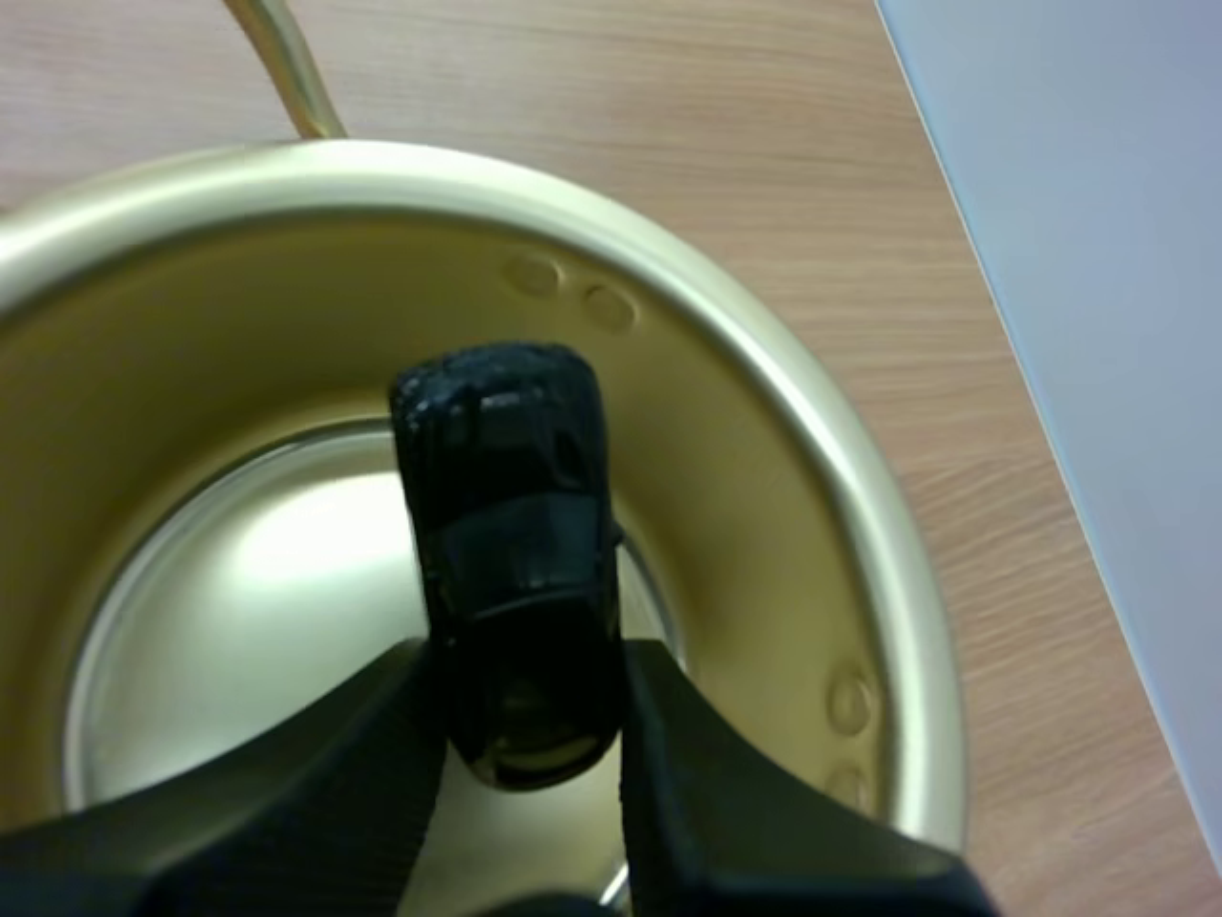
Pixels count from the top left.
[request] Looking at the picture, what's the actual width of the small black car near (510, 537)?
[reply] 2.6cm
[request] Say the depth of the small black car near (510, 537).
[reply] 9.7cm
